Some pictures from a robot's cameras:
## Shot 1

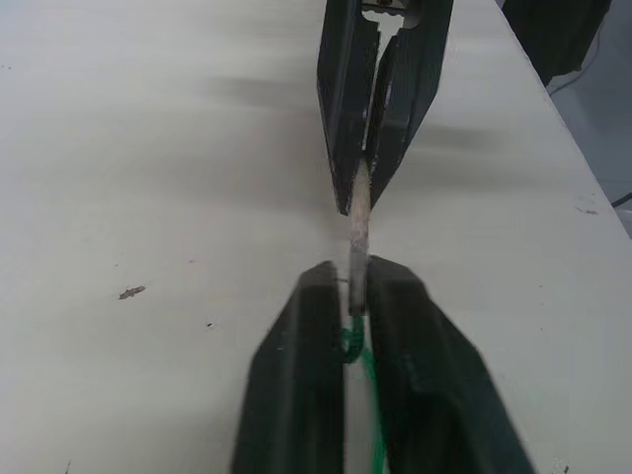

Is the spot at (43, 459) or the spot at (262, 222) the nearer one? the spot at (43, 459)
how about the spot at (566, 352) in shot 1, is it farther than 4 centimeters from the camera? yes
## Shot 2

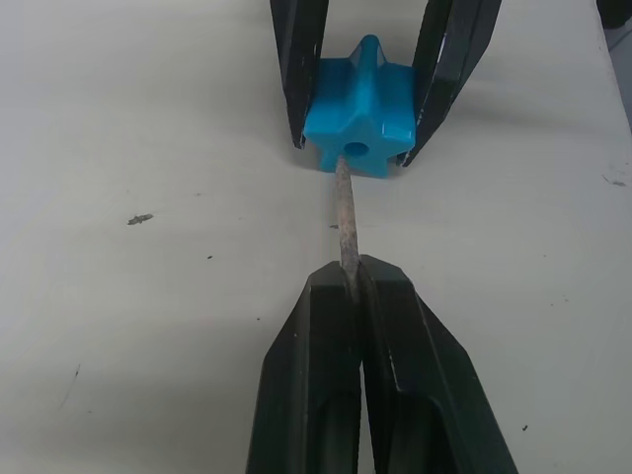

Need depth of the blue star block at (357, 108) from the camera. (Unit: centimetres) 10.1 centimeters
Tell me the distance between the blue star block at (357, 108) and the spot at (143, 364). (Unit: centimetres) 8.5 centimeters
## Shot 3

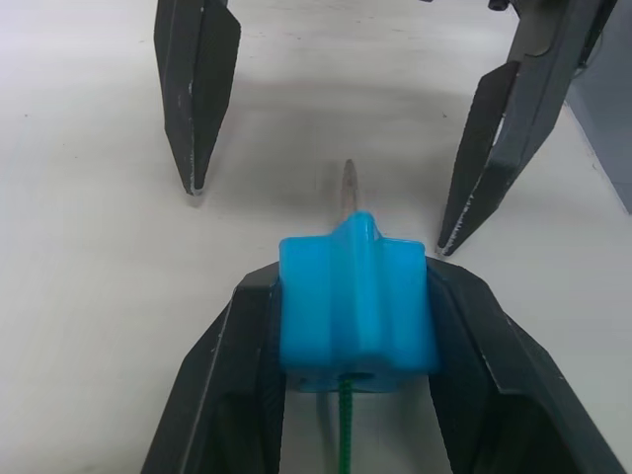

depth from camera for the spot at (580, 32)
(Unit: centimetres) 8.3 centimeters
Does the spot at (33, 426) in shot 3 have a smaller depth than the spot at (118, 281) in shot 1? yes
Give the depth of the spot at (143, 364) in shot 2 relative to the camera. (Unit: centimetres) 9.7 centimeters
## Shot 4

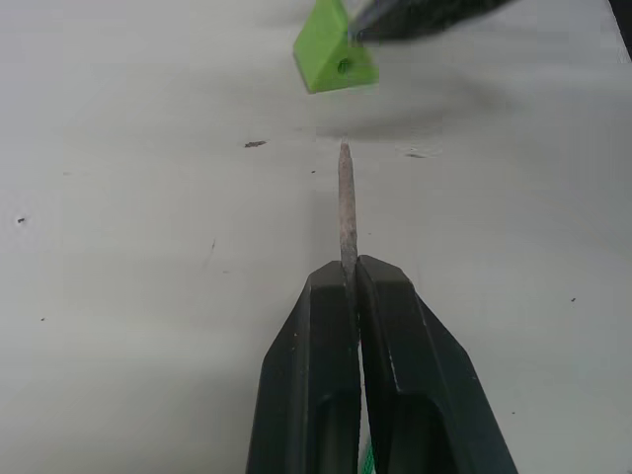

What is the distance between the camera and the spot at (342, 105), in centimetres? 17.3 centimeters
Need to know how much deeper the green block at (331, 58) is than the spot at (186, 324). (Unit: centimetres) 3.4 centimeters
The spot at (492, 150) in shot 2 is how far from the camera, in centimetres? 13.1 centimeters
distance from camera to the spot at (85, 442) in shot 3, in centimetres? 7.6 centimeters
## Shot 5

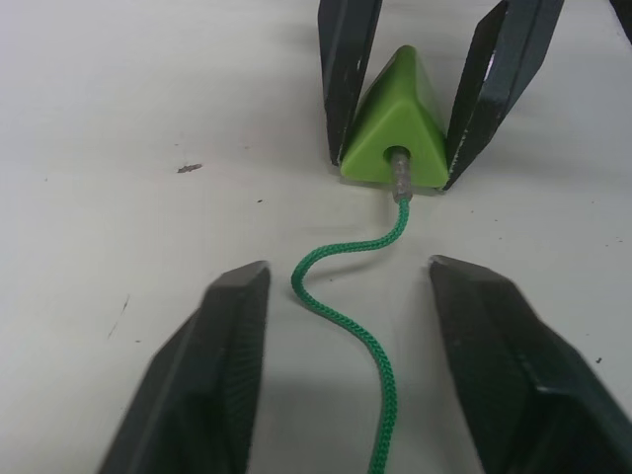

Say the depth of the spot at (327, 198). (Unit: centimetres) 10.9 centimeters
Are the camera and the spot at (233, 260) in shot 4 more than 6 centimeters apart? yes
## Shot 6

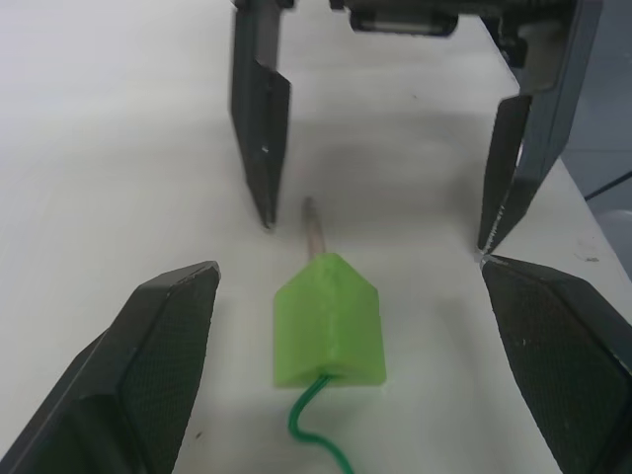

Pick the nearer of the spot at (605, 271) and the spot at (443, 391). the spot at (443, 391)
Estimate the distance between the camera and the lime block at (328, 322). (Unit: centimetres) 9.0 centimeters
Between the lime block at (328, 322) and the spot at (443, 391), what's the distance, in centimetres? 4.1 centimeters
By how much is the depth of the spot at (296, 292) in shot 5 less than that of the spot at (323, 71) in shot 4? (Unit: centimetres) 6.6 centimeters
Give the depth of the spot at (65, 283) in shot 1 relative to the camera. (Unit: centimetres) 11.1 centimeters
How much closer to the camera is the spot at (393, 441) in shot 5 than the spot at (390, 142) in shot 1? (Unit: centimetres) 2.6 centimeters
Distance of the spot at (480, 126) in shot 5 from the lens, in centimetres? 9.6 centimeters
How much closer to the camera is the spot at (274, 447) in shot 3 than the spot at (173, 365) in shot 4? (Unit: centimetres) 4.7 centimeters
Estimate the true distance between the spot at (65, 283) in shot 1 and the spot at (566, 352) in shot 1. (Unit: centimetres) 14.3 centimeters
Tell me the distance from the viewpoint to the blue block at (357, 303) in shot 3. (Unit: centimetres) 7.0 centimeters
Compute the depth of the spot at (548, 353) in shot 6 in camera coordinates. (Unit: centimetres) 7.2 centimeters
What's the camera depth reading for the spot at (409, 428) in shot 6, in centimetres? 10.0 centimeters
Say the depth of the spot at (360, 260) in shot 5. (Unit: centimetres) 9.9 centimeters
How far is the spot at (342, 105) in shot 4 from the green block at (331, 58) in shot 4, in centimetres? 2.4 centimeters
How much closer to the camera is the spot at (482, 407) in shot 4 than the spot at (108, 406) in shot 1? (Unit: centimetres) 3.3 centimeters
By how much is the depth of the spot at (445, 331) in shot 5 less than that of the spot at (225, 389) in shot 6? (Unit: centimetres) 2.1 centimeters
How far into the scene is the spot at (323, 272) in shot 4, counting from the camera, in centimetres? 8.7 centimeters
